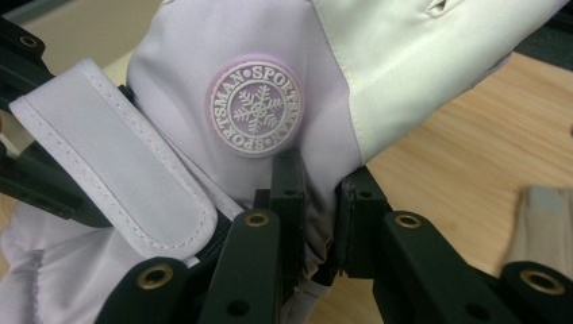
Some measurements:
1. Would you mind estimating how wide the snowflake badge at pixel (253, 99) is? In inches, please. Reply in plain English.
The snowflake badge at pixel (253, 99) has a width of 1.0 in.
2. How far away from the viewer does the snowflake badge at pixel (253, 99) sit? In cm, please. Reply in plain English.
From the lens, the snowflake badge at pixel (253, 99) is about 8.1 cm away.
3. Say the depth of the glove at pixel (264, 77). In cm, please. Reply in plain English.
The glove at pixel (264, 77) sits 8.0 cm from the camera.
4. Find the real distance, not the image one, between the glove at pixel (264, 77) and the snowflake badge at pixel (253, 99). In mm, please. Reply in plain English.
The distance separating the glove at pixel (264, 77) and the snowflake badge at pixel (253, 99) is roughly 7 mm.
